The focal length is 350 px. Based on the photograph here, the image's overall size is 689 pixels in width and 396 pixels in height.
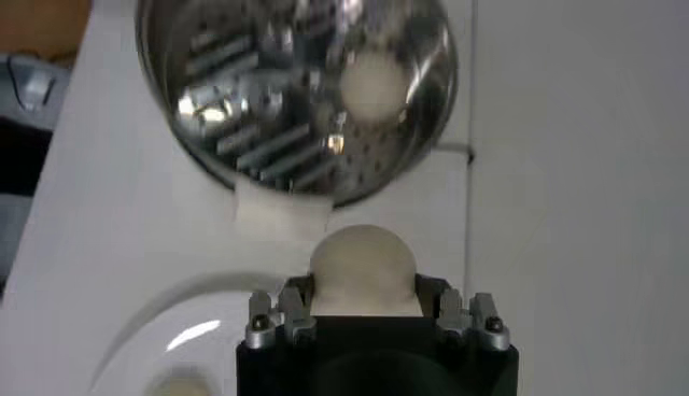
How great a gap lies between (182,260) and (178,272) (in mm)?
15

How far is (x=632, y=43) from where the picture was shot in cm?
40.3

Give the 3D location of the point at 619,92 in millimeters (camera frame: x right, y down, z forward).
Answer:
(316, -125, 407)

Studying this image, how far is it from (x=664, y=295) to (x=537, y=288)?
120mm

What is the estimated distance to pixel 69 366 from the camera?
0.38m

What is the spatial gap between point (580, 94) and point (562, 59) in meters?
0.06

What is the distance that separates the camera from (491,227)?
0.44 meters

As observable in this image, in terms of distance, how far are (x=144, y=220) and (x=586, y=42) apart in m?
0.58

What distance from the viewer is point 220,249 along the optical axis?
0.43 meters

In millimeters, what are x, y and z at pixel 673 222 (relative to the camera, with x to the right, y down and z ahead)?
(352, 24, 378)

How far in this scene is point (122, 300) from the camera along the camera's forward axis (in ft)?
1.34

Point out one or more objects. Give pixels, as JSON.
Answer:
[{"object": "steamer", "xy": [292, 98]}, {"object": "held baozi", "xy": [362, 267]}]

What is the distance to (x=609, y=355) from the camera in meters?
0.37

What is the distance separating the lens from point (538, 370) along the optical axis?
15.37 inches

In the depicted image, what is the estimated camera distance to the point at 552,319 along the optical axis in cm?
39.8
